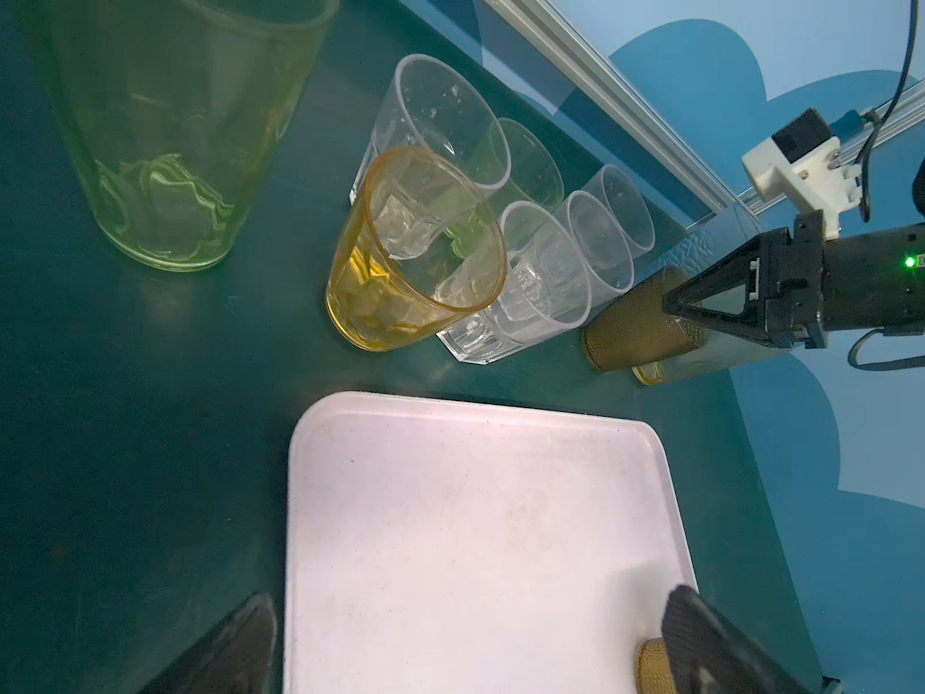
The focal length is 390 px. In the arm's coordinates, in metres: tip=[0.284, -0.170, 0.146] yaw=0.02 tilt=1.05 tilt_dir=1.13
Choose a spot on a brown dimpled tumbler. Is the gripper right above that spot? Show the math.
Brown dimpled tumbler: at (633, 336)
Spot straight below the gripper: (304, 573)
Gap right in the image ≈ 0.244 m
Gap up in the image ≈ 0.178 m
Image right, in the arm's axes = (cos(yaw), sin(yaw)) = (cos(0.02), sin(0.02)) = (1.000, 0.020)
Image up, in the arm's axes = (-sin(yaw), cos(yaw)) = (-0.020, 1.000)
Move = gap right × image right + gap up × image up = 0.244 × (1.000, 0.020) + 0.178 × (-0.020, 1.000) = (0.240, 0.183) m
Target = tip + move = (0.284, -0.170) + (0.240, 0.183) = (0.524, 0.013) m
Distance to move = √(0.240² + 0.183²) = 0.302 m
Lined up (within 0.02 m)? 0.302 ≥ 0.02, so no
